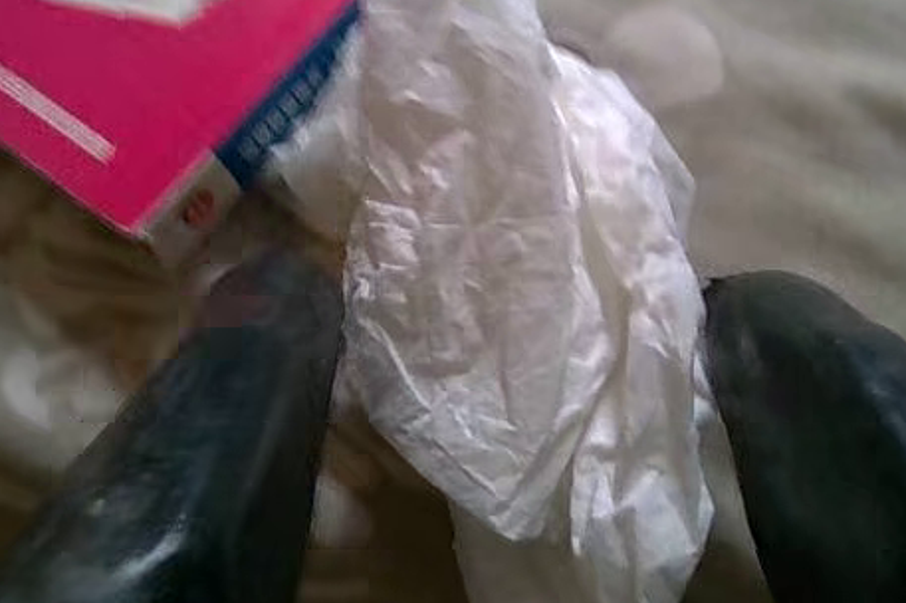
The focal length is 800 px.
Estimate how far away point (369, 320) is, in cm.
10.3
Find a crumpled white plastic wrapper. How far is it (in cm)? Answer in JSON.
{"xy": [516, 324], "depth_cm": 9.5}
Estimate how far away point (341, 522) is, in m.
0.123
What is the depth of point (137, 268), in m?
0.129
